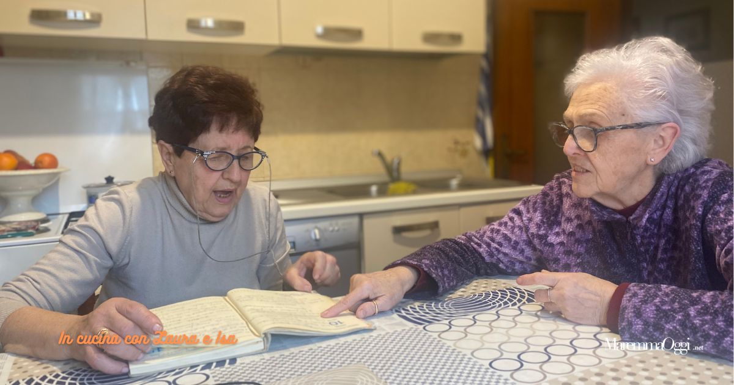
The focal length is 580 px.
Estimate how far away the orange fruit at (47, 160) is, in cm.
204.3
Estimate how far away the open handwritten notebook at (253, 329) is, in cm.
95.4
